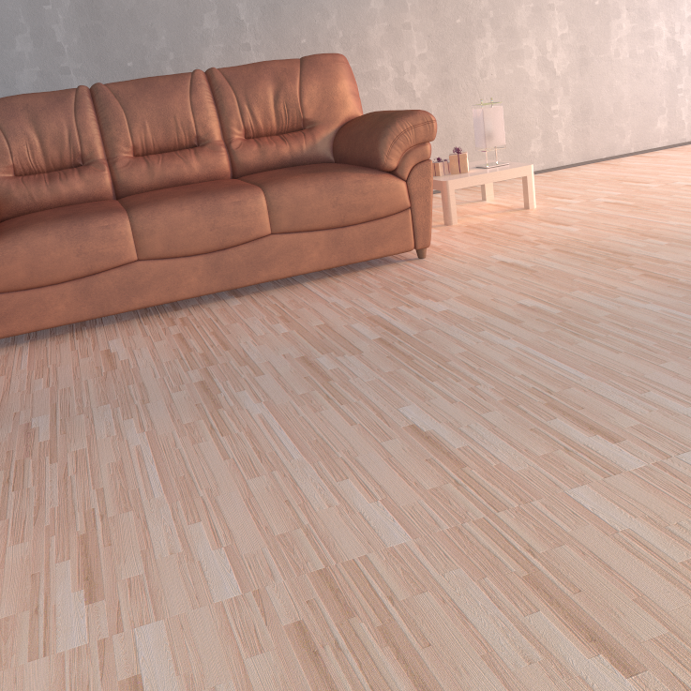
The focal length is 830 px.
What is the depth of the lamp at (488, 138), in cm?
464.8
